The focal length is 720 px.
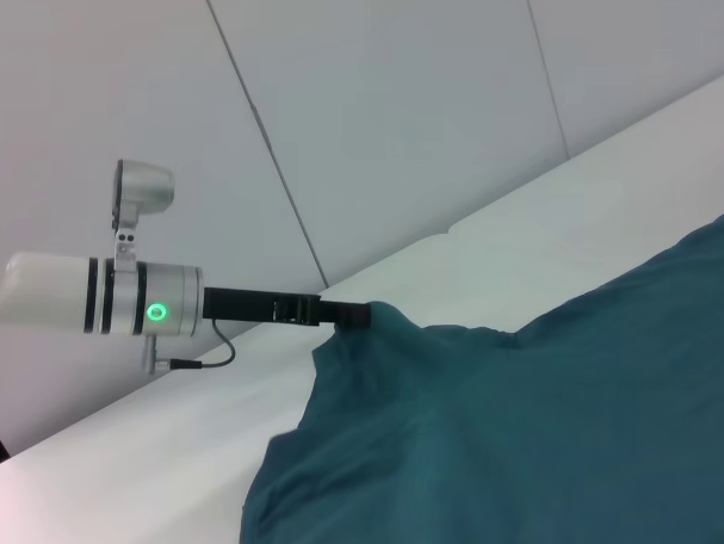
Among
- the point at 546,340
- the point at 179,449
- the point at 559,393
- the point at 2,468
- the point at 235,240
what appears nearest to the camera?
the point at 559,393

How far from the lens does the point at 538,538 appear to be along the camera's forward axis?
382mm

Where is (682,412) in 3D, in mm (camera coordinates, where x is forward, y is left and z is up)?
(431, -190, -83)

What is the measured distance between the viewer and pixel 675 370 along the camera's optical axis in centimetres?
47.0

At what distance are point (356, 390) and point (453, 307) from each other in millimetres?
159

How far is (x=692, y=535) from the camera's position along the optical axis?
0.35 metres

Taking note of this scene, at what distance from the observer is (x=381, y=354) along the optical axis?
1.943 feet

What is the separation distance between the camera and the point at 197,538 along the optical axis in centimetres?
50.8

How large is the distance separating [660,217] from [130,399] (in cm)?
57.9

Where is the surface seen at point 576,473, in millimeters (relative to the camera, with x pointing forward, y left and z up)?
(416, -123, -115)

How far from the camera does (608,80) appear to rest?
99.4cm

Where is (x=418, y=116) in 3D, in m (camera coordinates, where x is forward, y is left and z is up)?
(0.896, -0.069, 0.193)

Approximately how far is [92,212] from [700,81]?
850mm

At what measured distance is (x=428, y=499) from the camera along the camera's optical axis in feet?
1.44

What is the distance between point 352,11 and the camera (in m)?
0.83

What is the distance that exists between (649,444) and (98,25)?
25.20 inches

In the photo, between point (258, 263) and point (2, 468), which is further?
point (258, 263)

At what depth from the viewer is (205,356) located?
0.83m

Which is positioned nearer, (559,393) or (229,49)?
(559,393)

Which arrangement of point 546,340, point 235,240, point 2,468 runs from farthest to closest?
point 235,240, point 2,468, point 546,340

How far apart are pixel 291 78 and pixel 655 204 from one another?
16.36 inches

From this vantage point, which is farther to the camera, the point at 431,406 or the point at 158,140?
the point at 158,140

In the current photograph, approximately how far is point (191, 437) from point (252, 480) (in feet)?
0.41
